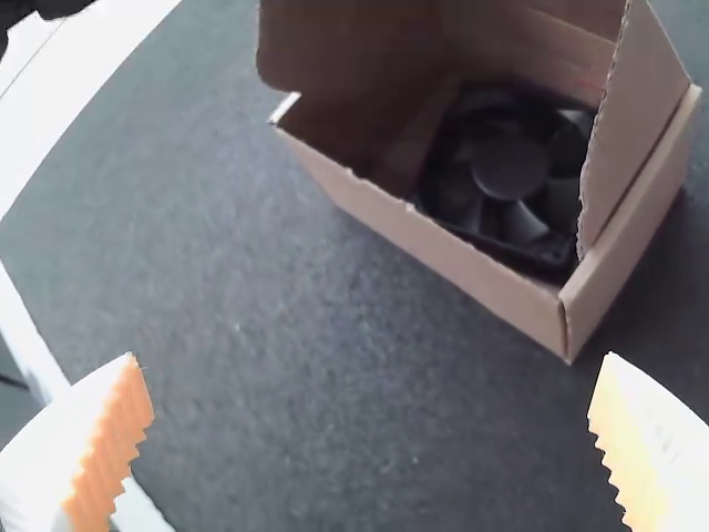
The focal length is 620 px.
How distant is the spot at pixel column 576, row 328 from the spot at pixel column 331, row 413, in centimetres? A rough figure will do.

That's roughly 14 centimetres.

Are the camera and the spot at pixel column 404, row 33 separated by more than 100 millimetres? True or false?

true

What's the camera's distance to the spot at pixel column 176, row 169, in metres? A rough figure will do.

Maybe 0.43 metres.

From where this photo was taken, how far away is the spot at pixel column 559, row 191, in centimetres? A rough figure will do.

30 centimetres, roughly.

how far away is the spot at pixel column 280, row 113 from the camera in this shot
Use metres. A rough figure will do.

It's about 0.30 metres away.

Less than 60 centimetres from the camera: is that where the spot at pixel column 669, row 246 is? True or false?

true

